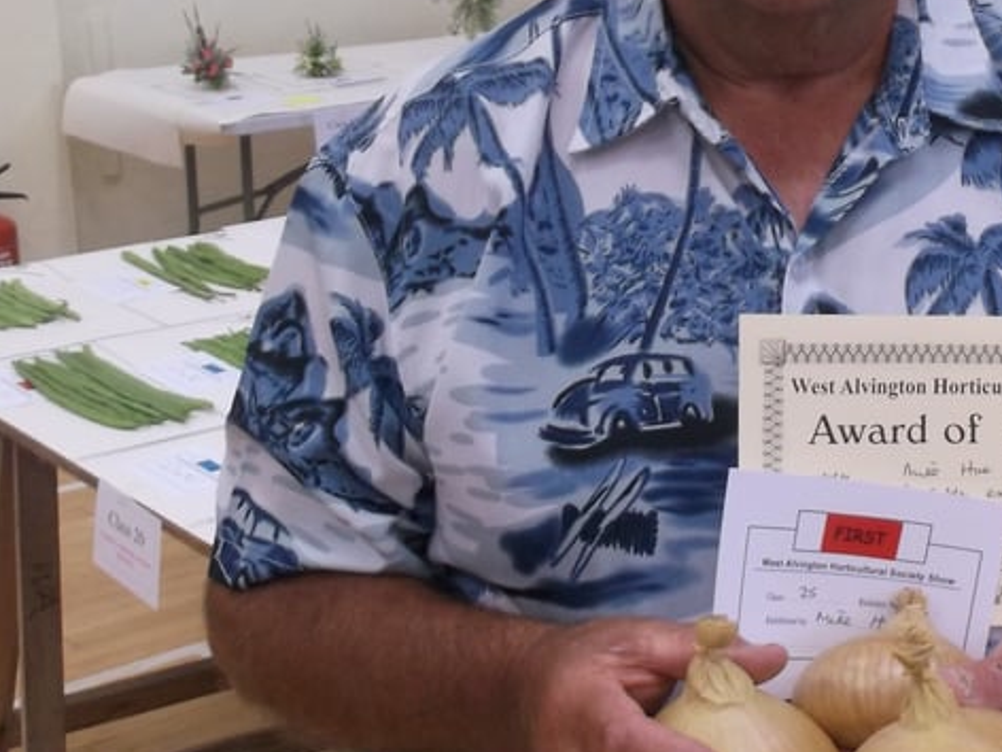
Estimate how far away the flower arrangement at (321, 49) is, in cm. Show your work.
Edges: (313, 23), (313, 78)
Actual size ≈ 15.2 cm
Apparent size = 78 - 23 = 55 px
Focal length ≈ 1860 px
Distance from the camera = focal length · actual size / apparent size = 1860 · 15.2 / 55 = 514.0 cm
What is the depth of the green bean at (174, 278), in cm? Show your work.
Edges: (121, 252), (214, 299)
Actual size ≈ 17.6 cm
Apparent size = √((214 - 121)² + (299 - 252)²) = 104 px
Distance from the camera = focal length · actual size / apparent size = 1860 · 17.6 / 104 = 314.8 cm
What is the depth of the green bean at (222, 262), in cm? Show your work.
Edges: (187, 246), (264, 281)
Actual size ≈ 14.5 cm
Apparent size = √((264 - 187)² + (281 - 246)²) = 85 px
Distance from the camera = focal length · actual size / apparent size = 1860 · 14.5 / 85 = 317.3 cm
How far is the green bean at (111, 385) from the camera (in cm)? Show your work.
Edges: (13, 362), (210, 407)
Actual size ≈ 27.9 cm
Apparent size = √((210 - 13)² + (407 - 362)²) = 202 px
Distance from the camera = focal length · actual size / apparent size = 1860 · 27.9 / 202 = 256.9 cm
